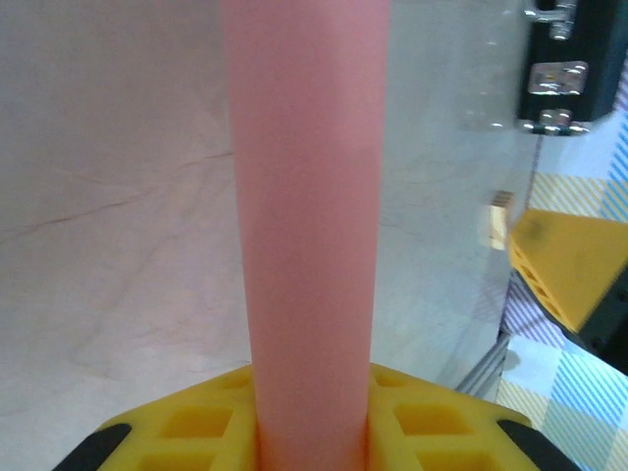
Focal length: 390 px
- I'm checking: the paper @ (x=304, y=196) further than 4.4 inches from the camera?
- no
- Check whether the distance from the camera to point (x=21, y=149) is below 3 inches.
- no
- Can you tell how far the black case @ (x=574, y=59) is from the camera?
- Somewhere near 13.4 inches.
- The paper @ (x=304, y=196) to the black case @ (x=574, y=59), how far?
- About 15.9 inches.
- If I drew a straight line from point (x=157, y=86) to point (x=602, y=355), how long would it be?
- Looks like 9.0 inches.
